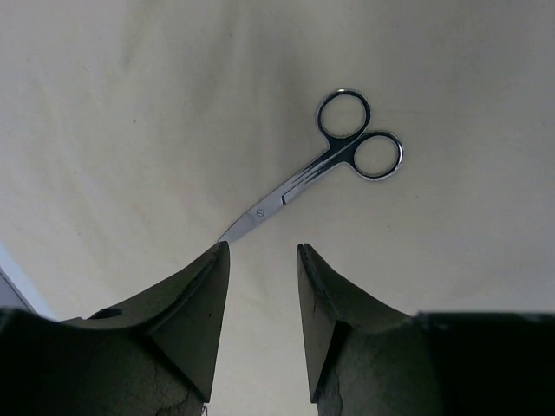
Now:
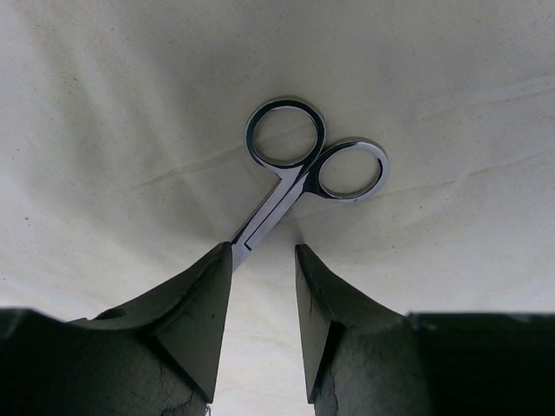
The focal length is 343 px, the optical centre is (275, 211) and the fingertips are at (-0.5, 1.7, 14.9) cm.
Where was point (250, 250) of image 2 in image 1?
[283, 204]
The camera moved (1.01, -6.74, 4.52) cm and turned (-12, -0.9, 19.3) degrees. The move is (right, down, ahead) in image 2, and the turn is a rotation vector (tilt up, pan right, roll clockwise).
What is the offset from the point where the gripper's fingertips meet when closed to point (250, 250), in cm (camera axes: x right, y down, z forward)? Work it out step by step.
Match in image 1: (283, 204)
Lens distortion: small
Corrected for the turn = (283, 204) rotated by (12, 0.9, -19.3) degrees = (274, 129)
Disparity in y = 129 - 250 = -121 px
Pixels from centre = 129 - 211 = -82 px
Depth = (focal length * move down - pixels from centre * move ahead) / disparity = (343 * (-6.74) - (-82) * 4.52) / (-121) = (-2311.82 - (-370.64)) / (-121) = -1941.18 / (-121) = 16.0 cm
Right of the camera = (x - centre x) * depth / focal length = (250 - 275) * 16.0 / 343 = -1.2 cm
Down from the camera = (y - centre y) * depth / focal length = (250 - 211) * 16.0 / 343 = 1.8 cm
Offset = (right, down, depth) - fingertips = (-1.2, 1.8, 16.0) - (-0.5, 1.7, 14.9) = (-0.7, 0.1, 1.1) cm
Between the fingers? maybe
